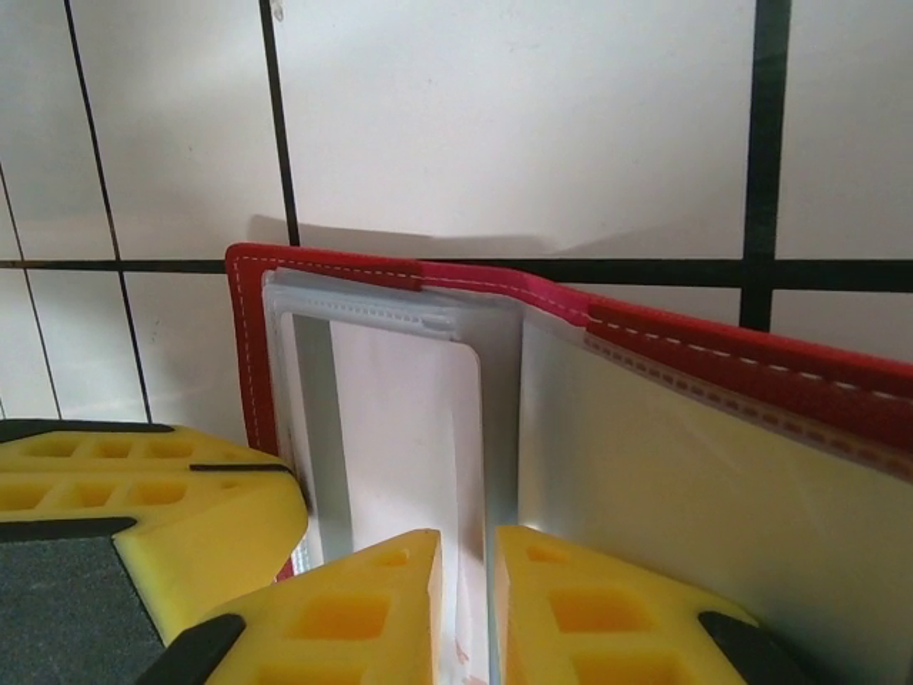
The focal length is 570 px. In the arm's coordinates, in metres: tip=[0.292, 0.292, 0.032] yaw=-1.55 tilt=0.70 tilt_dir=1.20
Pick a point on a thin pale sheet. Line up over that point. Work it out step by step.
Thin pale sheet: pixel (428, 457)
Spot straight below the gripper: (537, 503)
Gap right in the picture ≈ -0.025 m
Gap up in the picture ≈ 0.005 m
Picture right, in the arm's axes = (cos(yaw), sin(yaw)) = (cos(-1.55), sin(-1.55)) = (0.021, -1.000)
Picture up, in the arm's axes = (-sin(yaw), cos(yaw)) = (1.000, 0.021)
Move = gap right × picture right + gap up × picture up = -0.025 × (0.021, -1.000) + 0.005 × (1.000, 0.021) = (0.004, 0.025) m
Goal = tip + move = (0.292, 0.292) + (0.004, 0.025) = (0.296, 0.317) m
Distance to move = √(0.004² + 0.025²) = 0.025 m
Lined up already (within 0.02 m)? 0.025 ≥ 0.02, so no
